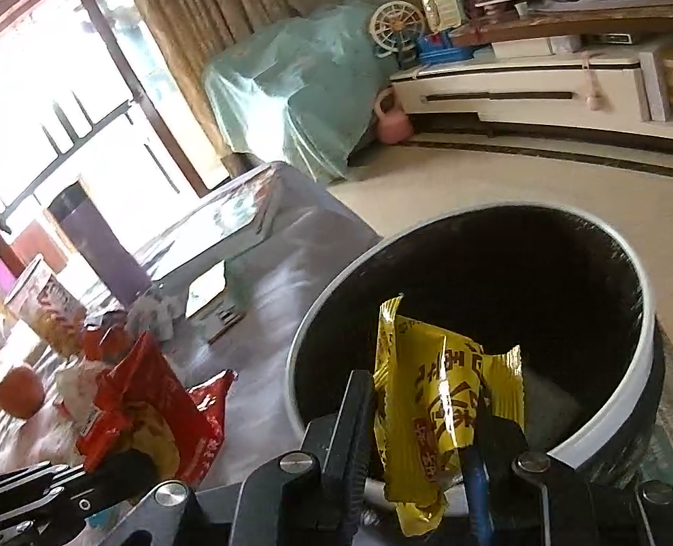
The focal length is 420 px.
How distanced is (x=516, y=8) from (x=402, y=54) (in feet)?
1.934

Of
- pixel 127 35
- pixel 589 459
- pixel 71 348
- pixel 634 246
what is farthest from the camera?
pixel 127 35

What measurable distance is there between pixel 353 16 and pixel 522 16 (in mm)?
791

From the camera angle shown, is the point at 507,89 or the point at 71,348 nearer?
the point at 71,348

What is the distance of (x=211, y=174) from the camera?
239.4 cm

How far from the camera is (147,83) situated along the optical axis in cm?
204.7

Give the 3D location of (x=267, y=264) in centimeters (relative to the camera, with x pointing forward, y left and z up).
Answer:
(37.1, 6.2, 0.7)

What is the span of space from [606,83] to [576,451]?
1101 millimetres

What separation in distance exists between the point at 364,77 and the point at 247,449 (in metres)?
1.636

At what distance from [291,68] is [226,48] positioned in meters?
0.710

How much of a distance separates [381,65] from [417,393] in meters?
1.717

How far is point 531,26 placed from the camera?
3.076 feet

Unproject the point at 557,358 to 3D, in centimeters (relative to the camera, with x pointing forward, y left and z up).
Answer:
(24.0, -14.2, -5.6)

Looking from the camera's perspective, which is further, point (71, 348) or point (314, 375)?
point (71, 348)

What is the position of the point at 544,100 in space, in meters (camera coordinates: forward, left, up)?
(1.051, -0.596, 0.520)

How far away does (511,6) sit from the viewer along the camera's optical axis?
3.579 feet

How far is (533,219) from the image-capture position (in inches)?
8.58

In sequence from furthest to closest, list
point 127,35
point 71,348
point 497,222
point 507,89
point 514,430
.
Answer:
point 127,35 → point 507,89 → point 71,348 → point 497,222 → point 514,430

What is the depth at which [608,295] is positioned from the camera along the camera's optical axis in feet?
0.600

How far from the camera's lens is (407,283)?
0.858 feet

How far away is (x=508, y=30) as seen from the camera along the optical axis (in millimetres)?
1011

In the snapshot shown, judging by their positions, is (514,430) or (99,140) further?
(99,140)

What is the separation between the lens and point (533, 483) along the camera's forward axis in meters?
0.069
